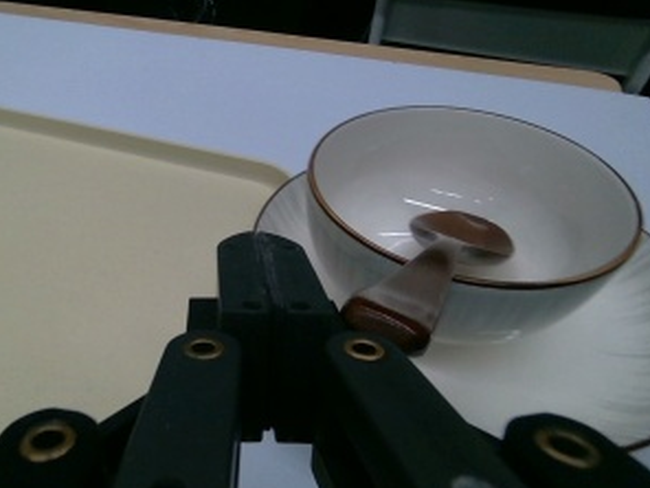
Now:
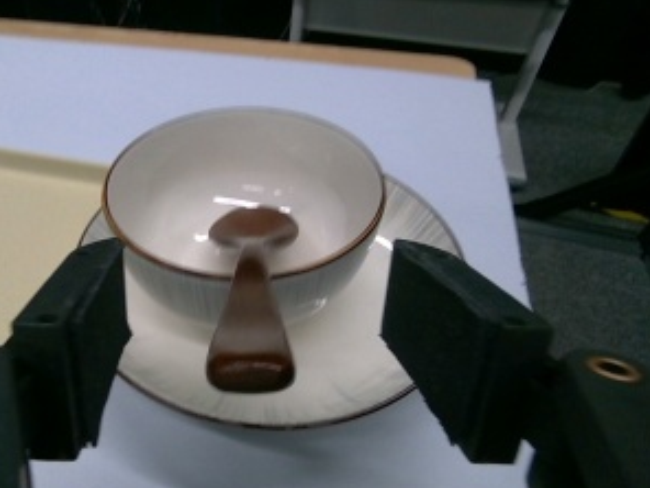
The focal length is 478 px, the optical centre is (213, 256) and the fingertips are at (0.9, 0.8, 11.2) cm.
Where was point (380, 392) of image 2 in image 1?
[631, 428]
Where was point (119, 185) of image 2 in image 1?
[326, 167]
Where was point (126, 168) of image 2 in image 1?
[330, 149]
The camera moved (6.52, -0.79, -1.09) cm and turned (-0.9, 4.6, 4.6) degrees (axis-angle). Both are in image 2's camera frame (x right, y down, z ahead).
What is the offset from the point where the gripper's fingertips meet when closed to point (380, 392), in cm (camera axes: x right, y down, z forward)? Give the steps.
Match in image 1: (631, 428)
Lens distortion: small
Corrected for the turn = (631, 428) rotated by (0.9, -4.6, -4.6) degrees = (577, 379)
Disparity in x = 577 − 380 = 197 px
Pixels from centre = 577 − 213 = 364 px
Depth = (focal length × move right − pixels from centre × move ahead) ÷ disparity = (478 × 6.52 − 364 × (-1.09)) ÷ 197 = (3116.56 − (-396.76)) ÷ 197 = 3513.32 ÷ 197 = 17.8 cm
Right of the camera = (x − centre x) × depth ÷ focal length = (380 − 213) × 17.8 ÷ 478 = 6.2 cm
Down from the camera = (y − centre y) × depth ÷ focal length = (392 − 256) × 17.8 ÷ 478 = 5.1 cm
Offset = (right, down, depth) − fingertips = (6.2, 5.1, 17.8) − (0.9, 0.8, 11.2) = (5.3, 4.3, 6.6) cm
If I closed now, would that point be between the fingertips? no
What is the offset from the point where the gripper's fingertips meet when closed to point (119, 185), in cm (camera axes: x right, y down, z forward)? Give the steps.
Match in image 1: (326, 167)
Lens distortion: small
Corrected for the turn = (326, 167) rotated by (0.9, -4.6, -4.6) degrees = (279, 153)
Disparity in x = 279 − 119 = 160 px
Pixels from centre = 279 − 213 = 66 px
Depth = (focal length × move right − pixels from centre × move ahead) ÷ disparity = (478 × 6.52 − 66 × (-1.09)) ÷ 160 = (3116.56 − (-71.94)) ÷ 160 = 3188.5 ÷ 160 = 19.9 cm
Right of the camera = (x − centre x) × depth ÷ focal length = (119 − 213) × 19.9 ÷ 478 = -3.9 cm
Down from the camera = (y − centre y) × depth ÷ focal length = (185 − 256) × 19.9 ÷ 478 = -3.0 cm
Offset = (right, down, depth) − fingertips = (-3.9, -3.0, 19.9) − (0.9, 0.8, 11.2) = (-4.8, -3.8, 8.7) cm
If I closed now, would that point be between the fingertips? no
